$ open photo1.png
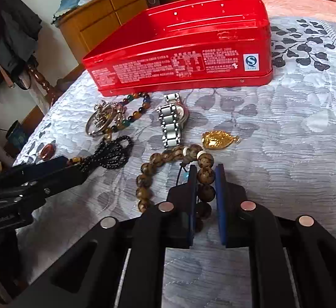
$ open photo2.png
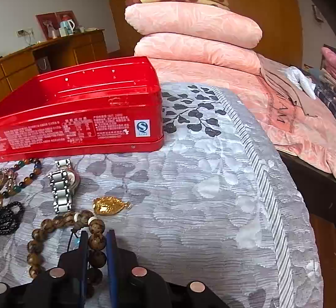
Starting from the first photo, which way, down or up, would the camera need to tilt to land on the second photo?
up
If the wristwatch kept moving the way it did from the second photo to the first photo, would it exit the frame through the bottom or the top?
the top
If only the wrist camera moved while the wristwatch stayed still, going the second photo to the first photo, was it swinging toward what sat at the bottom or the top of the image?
the bottom
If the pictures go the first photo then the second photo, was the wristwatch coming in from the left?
no
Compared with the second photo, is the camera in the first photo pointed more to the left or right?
left
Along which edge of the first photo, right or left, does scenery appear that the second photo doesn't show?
left
